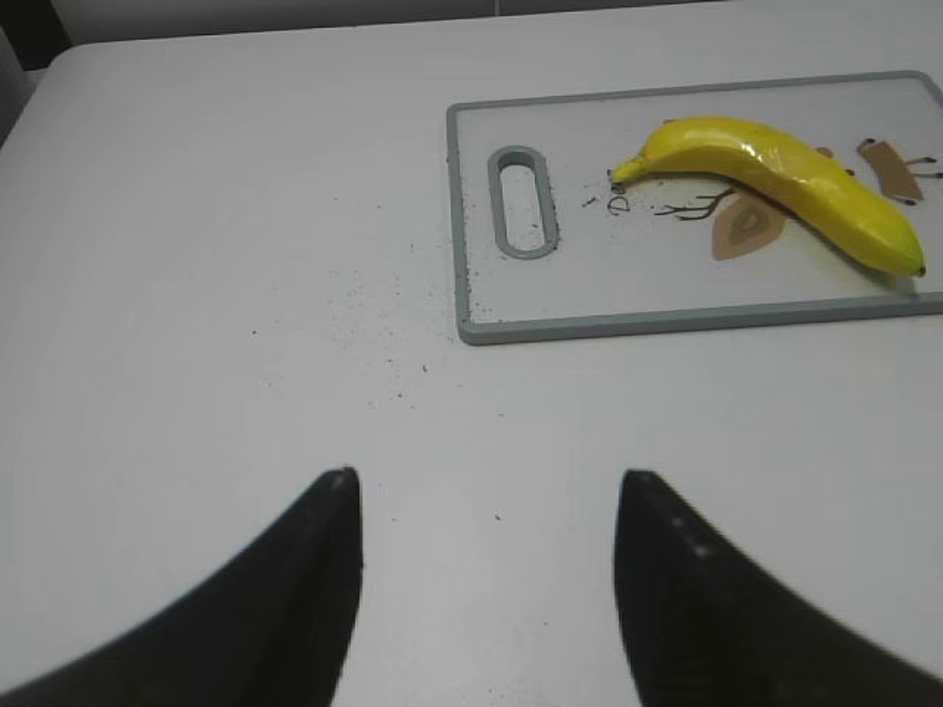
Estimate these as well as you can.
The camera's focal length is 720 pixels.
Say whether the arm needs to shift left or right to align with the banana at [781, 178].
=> right
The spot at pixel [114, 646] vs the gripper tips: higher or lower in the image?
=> lower
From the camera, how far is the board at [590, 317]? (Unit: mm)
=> 418 mm
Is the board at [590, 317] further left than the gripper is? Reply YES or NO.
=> NO
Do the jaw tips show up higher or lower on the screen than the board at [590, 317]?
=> lower
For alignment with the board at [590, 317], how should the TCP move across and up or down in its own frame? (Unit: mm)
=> right: 63 mm, down: 65 mm
